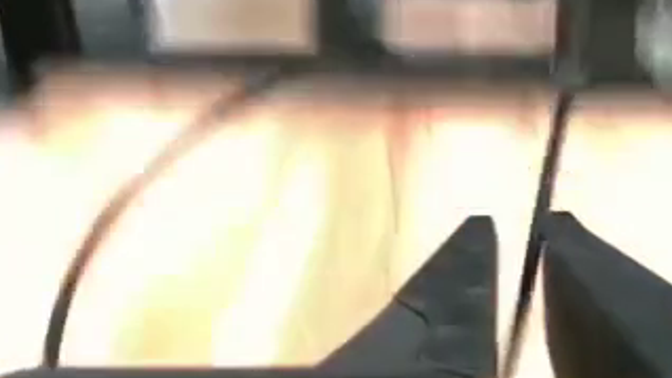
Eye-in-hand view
Tell me the distance from the viewpoint to the spot at 148,229. Round it. Tell me briefly.
Answer: The spot at 148,229 sits about 13 inches away.
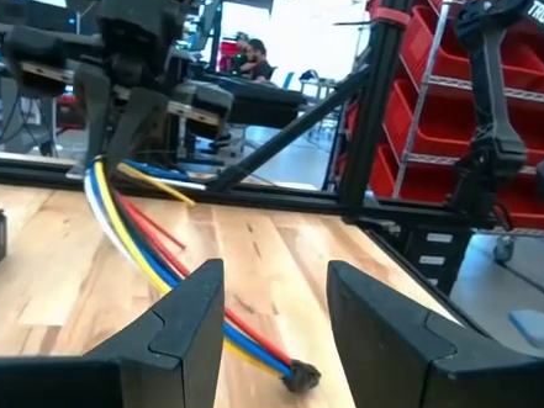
Tell me the distance from the viewpoint to the spot at 395,200. Round it. Tell me briefly.
Answer: The spot at 395,200 sits about 28 inches away.
